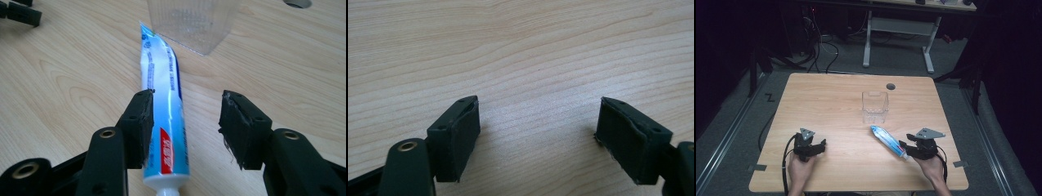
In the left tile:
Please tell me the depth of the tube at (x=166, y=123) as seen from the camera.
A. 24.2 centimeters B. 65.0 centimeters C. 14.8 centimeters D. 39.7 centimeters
C
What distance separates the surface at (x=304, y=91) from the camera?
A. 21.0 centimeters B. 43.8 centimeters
A
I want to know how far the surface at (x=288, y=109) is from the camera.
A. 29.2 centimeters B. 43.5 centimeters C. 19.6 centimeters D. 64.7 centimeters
C
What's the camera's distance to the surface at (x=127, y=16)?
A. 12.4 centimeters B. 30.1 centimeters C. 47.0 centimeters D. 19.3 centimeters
B
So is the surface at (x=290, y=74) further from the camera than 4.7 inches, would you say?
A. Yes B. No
A
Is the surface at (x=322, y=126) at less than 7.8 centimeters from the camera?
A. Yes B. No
B
